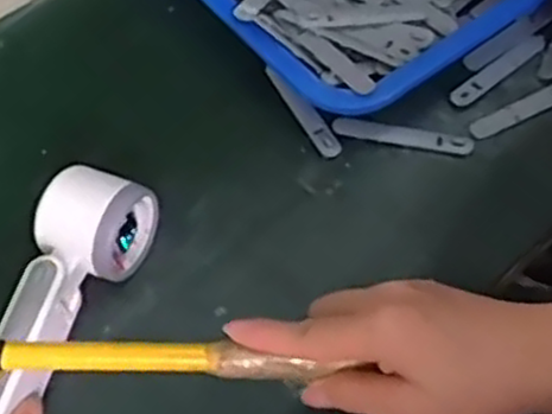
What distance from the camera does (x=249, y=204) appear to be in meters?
0.571

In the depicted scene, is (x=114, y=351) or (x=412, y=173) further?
(x=412, y=173)

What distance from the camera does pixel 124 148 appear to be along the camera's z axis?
59.9 centimetres

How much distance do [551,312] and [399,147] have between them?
0.208m

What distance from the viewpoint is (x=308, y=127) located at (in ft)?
1.960

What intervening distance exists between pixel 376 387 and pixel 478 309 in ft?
0.200

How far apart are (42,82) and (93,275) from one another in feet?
0.575

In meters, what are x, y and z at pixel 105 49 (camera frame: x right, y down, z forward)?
(-0.127, -0.117, 0.640)

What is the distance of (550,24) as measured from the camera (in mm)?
639

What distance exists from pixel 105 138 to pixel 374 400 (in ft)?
0.962

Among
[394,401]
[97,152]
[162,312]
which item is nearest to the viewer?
[394,401]

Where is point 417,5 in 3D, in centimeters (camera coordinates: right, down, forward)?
(10.3, -14.8, 62.2)

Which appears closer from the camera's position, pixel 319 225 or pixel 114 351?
pixel 114 351

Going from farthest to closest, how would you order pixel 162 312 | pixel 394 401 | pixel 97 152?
1. pixel 97 152
2. pixel 162 312
3. pixel 394 401

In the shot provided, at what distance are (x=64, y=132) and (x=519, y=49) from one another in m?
0.333

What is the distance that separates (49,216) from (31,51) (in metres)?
0.181

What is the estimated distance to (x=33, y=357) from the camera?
412 mm

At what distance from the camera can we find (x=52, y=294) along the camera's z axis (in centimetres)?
49.0

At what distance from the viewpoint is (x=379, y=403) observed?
396 mm

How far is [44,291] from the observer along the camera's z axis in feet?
1.604

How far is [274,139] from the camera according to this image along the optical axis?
59.9 cm

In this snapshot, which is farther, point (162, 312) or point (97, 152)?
point (97, 152)

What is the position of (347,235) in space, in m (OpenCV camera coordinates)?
(0.045, 0.018, 0.546)
